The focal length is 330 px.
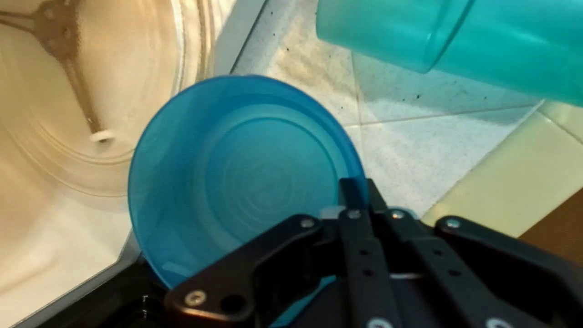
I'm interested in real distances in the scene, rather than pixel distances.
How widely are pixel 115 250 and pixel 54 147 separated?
10.3cm

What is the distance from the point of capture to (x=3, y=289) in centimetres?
25.8

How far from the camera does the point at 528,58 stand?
153mm

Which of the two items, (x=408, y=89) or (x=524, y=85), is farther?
(x=408, y=89)

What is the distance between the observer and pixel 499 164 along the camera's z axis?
21.8 centimetres

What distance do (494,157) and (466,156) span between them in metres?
0.017

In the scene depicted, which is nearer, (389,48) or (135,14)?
(389,48)

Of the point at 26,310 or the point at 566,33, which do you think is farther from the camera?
the point at 26,310

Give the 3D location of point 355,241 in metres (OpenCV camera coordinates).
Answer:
(0.019, 0.023, 0.103)

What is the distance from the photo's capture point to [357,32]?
0.167 m

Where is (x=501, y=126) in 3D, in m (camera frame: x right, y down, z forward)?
(0.132, -0.025, 0.212)

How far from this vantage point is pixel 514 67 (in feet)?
0.518

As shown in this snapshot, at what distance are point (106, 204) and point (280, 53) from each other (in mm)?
191

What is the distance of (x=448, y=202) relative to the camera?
9.24 inches

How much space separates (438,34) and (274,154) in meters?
0.098

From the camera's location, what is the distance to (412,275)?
9.7 centimetres

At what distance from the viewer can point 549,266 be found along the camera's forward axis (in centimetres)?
9.7

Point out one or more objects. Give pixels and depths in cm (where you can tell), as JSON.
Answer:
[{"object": "teal translucent cup", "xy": [492, 45], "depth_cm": 15.3}, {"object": "glass turntable", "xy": [127, 59]}, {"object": "blue cup", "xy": [266, 159], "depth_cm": 18.2}]
